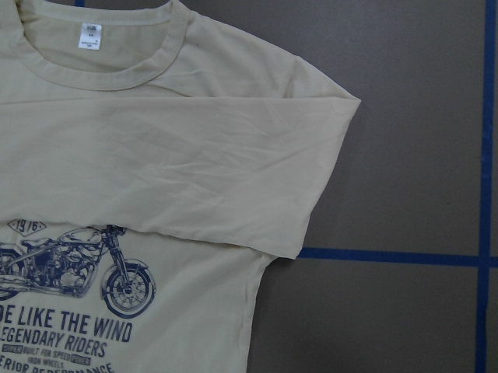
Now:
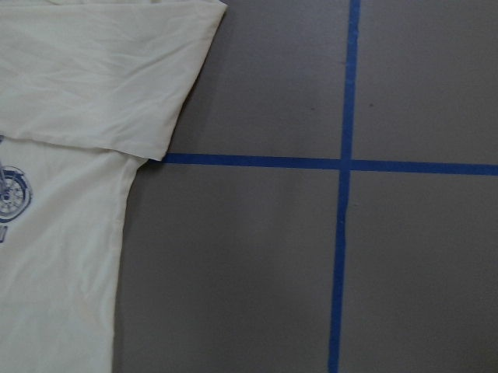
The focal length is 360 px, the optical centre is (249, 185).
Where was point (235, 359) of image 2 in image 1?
out of view
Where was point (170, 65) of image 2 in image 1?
[304, 160]
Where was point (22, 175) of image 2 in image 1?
[145, 268]
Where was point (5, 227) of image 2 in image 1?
[129, 324]
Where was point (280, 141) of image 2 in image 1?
[415, 237]
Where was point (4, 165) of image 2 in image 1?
[126, 258]
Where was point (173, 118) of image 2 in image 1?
[308, 215]
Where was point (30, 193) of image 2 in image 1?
[153, 287]
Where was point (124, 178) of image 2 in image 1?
[256, 275]
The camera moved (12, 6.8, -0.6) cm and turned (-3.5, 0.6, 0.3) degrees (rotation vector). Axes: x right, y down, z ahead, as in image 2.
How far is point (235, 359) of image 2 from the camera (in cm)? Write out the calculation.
In image 1: out of view, so can't triangulate
Depth by eye: about 34.2 cm
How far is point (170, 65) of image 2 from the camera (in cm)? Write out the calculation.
In image 1: (304, 160)
Lens distortion: small
With the camera's turn undone = (304, 160) rotated by (3.5, -0.6, -0.3) degrees = (300, 138)
Shift in x = 300 - 170 = 130 px
Pixels from centre = 300 - 249 = 51 px
Depth = (focal length * move right - pixels from centre * move ahead) / shift = (360 * 12 - 51 * (-0.6)) / 130 = (4320 - (-30.6)) / 130 = 4350.6 / 130 = 33.5 cm
